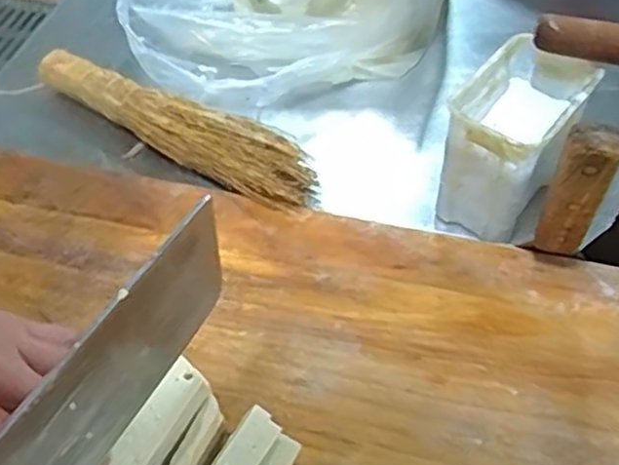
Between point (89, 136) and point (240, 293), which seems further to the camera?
point (89, 136)

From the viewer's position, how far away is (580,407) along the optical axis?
1.285ft

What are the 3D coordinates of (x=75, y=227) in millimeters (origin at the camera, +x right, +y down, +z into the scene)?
(-160, -4, 481)

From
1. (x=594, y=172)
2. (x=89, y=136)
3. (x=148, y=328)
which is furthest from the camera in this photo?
(x=89, y=136)

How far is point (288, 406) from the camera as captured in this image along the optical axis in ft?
1.30

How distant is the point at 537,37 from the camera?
44.7 cm

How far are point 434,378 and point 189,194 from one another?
210 mm

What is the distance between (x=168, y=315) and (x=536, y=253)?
0.843ft

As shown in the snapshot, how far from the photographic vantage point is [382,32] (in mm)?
583

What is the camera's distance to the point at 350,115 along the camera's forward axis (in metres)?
0.59

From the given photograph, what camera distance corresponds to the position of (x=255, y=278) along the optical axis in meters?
0.45

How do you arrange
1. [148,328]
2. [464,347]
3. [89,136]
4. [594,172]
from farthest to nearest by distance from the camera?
[89,136] → [464,347] → [594,172] → [148,328]

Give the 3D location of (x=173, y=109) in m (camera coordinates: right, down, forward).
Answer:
(-0.103, -0.093, 0.525)

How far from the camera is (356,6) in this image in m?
0.59

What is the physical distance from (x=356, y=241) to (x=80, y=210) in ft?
0.63

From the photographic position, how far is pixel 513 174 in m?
0.42

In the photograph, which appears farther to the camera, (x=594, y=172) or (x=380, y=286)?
(x=380, y=286)

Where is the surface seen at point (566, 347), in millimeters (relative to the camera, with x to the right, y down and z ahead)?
(154, 69, 416)

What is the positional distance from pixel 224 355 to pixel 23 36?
2011 mm

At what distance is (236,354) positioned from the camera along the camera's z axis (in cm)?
41.9

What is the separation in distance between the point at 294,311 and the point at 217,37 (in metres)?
0.28

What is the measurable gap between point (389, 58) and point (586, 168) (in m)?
0.29

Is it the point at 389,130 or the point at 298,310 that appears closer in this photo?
the point at 298,310
